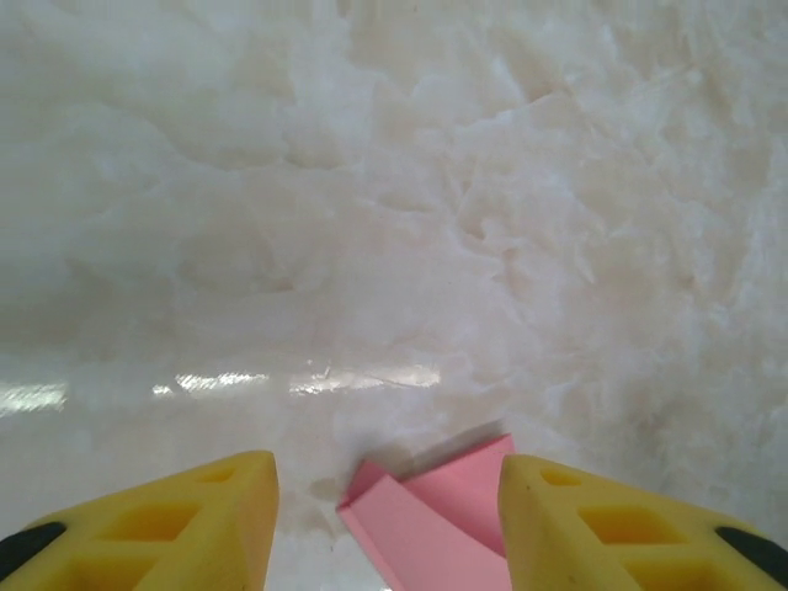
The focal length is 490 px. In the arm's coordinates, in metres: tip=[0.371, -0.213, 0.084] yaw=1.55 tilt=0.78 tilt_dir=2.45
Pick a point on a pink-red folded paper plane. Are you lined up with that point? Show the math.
Pink-red folded paper plane: pixel (443, 530)
Going straight down, the gripper lands at: (270, 429)
Gap right in the image ~ 0.064 m
Gap up in the image ~ -0.040 m
Image right, in the arm's axes = (cos(yaw), sin(yaw)) = (cos(1.55), sin(1.55)) = (0.021, 1.000)
Image up, in the arm's axes = (-sin(yaw), cos(yaw)) = (-1.000, 0.021)
Move = gap right * image right + gap up * image up = 0.064 * (0.021, 1.000) + (-0.040) * (-1.000, 0.021) = (0.041, 0.063) m
Target = tip + move = (0.371, -0.213) + (0.041, 0.063) = (0.412, -0.150) m
Distance to move = sqrt(0.041**2 + 0.063**2) = 0.075 m
Lined up (within 0.02 m)? 0.075 >= 0.02, so no
